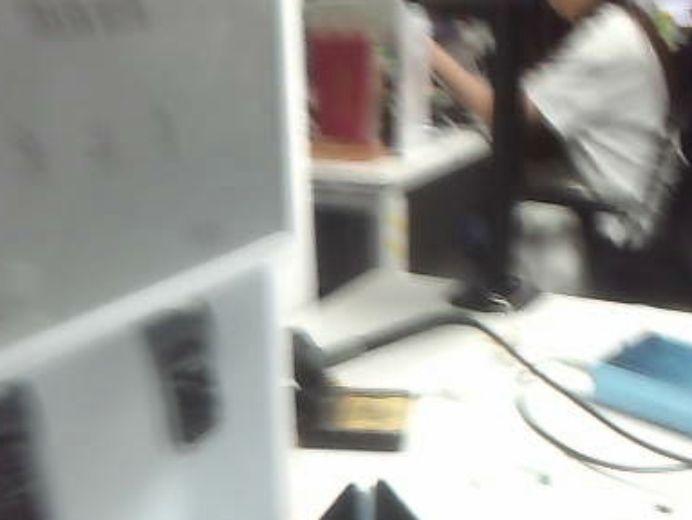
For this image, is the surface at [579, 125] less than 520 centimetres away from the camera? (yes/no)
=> yes
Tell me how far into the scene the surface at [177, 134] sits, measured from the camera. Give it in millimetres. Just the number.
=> 343
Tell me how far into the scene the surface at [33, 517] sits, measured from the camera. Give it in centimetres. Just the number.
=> 32.4
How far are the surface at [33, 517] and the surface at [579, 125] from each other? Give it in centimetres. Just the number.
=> 205.6
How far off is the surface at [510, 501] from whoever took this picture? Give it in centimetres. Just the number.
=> 54.8
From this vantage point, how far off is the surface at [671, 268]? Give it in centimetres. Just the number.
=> 230.1
